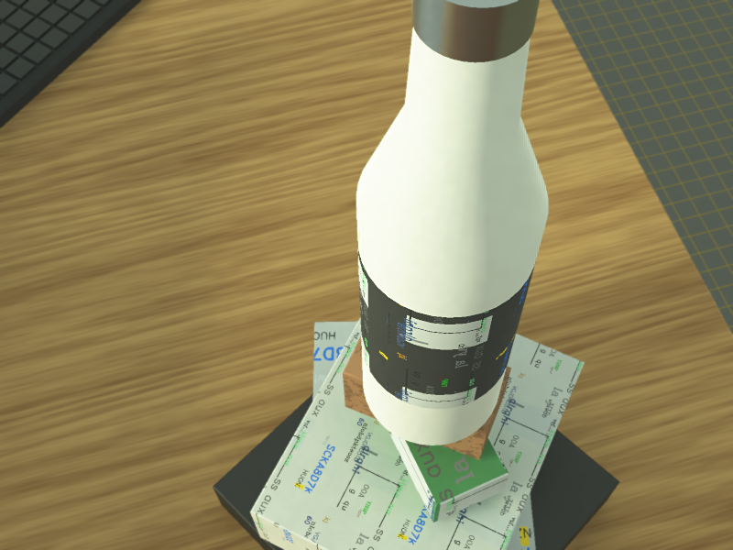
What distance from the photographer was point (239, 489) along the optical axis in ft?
1.75

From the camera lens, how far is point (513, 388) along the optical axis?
0.48 m

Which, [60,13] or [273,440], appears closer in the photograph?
[273,440]

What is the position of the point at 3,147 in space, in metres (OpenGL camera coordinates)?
(-0.274, 0.097, -0.707)

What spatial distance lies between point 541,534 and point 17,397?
33.8 cm

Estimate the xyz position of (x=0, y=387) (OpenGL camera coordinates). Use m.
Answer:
(-0.237, -0.073, -0.606)

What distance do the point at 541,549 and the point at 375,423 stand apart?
12.6 cm

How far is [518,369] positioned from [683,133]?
1.14 m

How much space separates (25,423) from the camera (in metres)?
0.59

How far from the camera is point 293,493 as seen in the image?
454 millimetres

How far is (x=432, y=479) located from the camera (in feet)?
1.41

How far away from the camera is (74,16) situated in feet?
2.47

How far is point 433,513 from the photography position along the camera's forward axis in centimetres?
43.4

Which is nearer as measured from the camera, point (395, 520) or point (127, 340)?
point (395, 520)

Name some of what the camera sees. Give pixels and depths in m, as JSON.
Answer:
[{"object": "bottle", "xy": [450, 223], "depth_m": 0.264}]

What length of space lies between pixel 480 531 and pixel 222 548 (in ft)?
0.59

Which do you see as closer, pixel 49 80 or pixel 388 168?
pixel 388 168

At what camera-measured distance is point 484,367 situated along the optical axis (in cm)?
33.8
